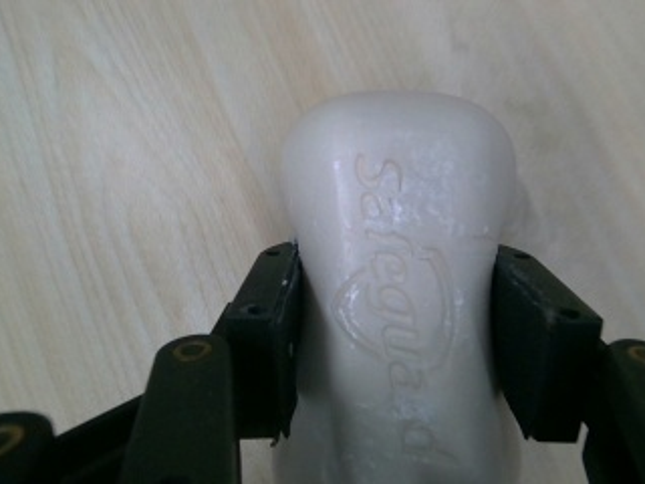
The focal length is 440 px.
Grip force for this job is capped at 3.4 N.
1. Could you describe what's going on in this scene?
Two dark gripper fingers are positioned on either side of a pale bar of soap with a brand name pressed into its top. The soap narrows in the middle, right where the fingers are. Behind it is a light surface with a wood-grain pattern.
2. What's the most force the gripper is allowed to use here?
3.4 N
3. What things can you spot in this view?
A whitish bar of soap, the black gripper fingers and a pale wood-grain surface.
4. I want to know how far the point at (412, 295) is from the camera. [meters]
0.072
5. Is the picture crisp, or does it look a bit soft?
A bit soft and grainy
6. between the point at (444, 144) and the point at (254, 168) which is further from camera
point at (254, 168)
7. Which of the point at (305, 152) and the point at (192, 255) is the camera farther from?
point at (192, 255)
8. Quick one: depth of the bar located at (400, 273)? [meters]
0.073
